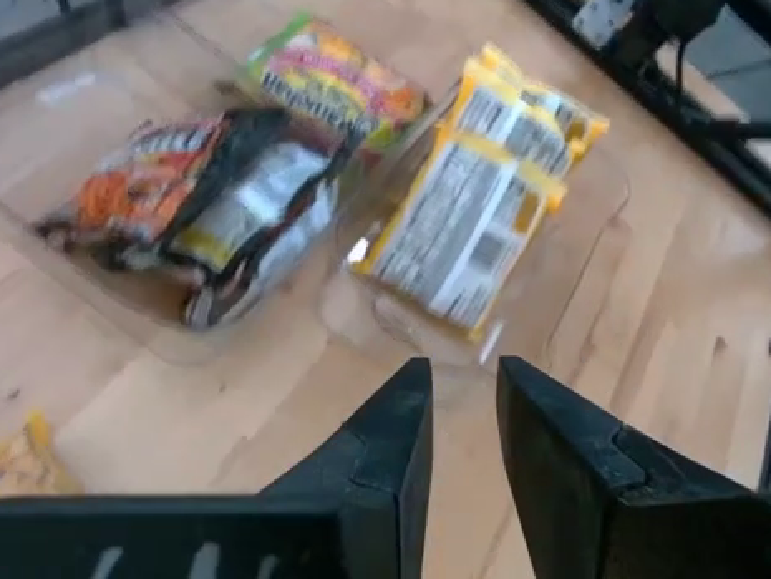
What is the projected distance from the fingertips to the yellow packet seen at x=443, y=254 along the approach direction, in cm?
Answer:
around 30.7 cm
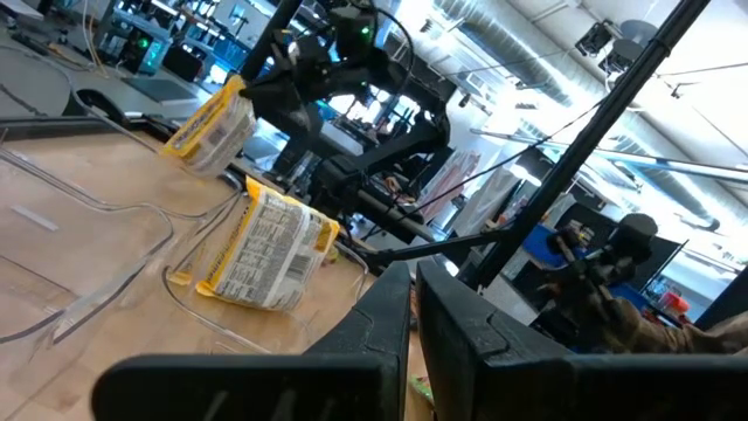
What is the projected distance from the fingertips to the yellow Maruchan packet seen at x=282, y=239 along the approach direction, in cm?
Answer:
around 24.8 cm
